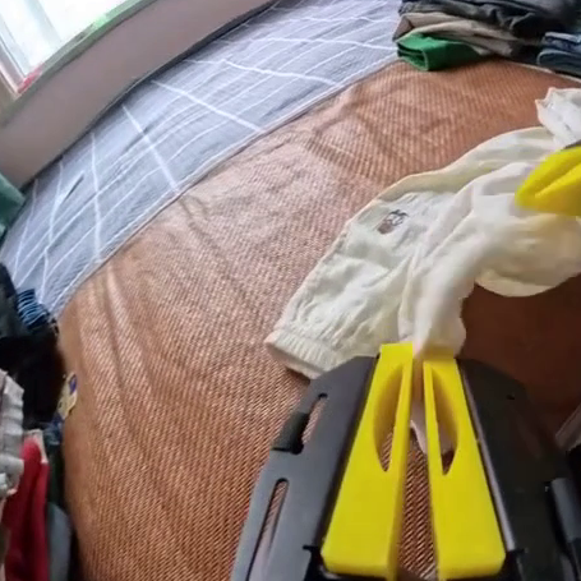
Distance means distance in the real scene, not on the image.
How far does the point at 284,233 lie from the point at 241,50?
2.659 m

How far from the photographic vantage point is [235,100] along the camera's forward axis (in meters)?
2.013

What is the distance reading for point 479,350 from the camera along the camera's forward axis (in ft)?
1.847

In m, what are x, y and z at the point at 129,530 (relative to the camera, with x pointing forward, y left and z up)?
(0.679, 0.401, -0.491)

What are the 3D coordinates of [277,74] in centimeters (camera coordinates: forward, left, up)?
(201.9, 15.8, 126.8)

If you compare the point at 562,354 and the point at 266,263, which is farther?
the point at 266,263

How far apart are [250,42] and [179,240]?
2598 mm

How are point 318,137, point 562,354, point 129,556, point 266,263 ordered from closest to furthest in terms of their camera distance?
point 562,354 → point 129,556 → point 266,263 → point 318,137

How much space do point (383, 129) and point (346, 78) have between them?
0.598 meters

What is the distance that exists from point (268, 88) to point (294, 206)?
120.1cm

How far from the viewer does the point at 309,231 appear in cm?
98.7

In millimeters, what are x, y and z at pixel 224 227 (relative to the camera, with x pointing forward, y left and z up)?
(1180, 216, 198)

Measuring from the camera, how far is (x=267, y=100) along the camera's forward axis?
178.8cm

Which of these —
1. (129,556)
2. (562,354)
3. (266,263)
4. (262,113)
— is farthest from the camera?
(262,113)

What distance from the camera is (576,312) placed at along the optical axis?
52.9cm

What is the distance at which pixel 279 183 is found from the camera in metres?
1.207

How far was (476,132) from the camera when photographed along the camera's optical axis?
0.977 metres

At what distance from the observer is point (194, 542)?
0.600 meters

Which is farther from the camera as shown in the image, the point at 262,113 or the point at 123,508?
the point at 262,113

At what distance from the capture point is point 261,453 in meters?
0.644

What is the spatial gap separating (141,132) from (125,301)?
178.9cm

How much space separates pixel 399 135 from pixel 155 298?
91.8cm

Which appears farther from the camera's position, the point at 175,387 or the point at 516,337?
the point at 175,387
